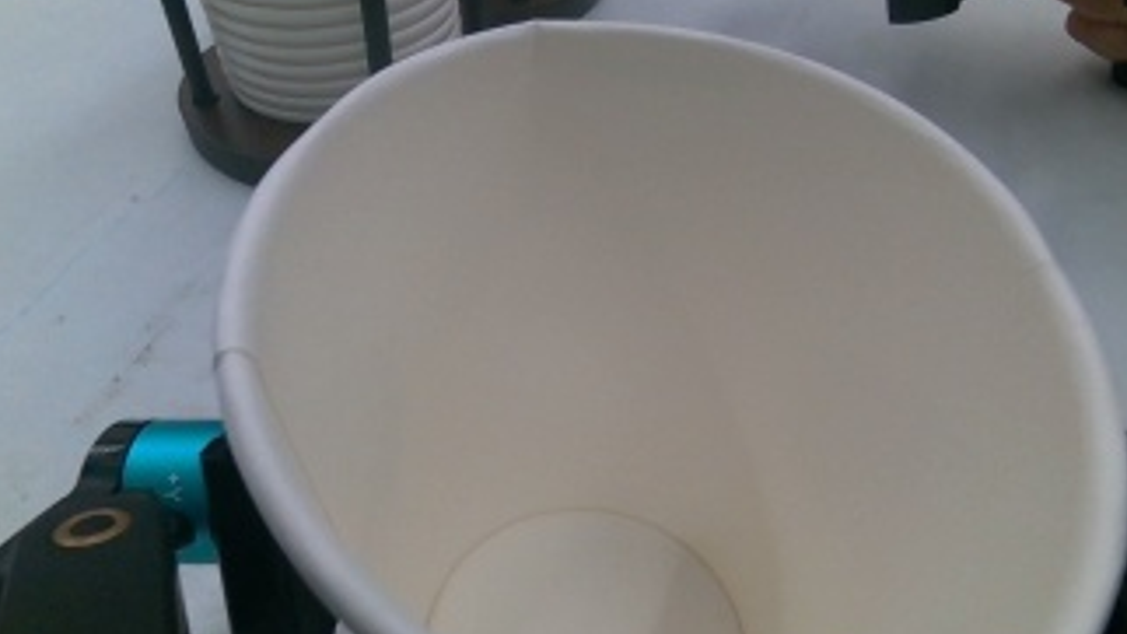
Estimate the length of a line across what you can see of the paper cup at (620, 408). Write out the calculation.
Physical size: about 7.4 cm
Opposite edges: (225, 408), (1114, 408)
Size in the image = 1114 - 225 = 889 px
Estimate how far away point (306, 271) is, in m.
0.073
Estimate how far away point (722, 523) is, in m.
0.107
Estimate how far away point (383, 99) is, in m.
0.078
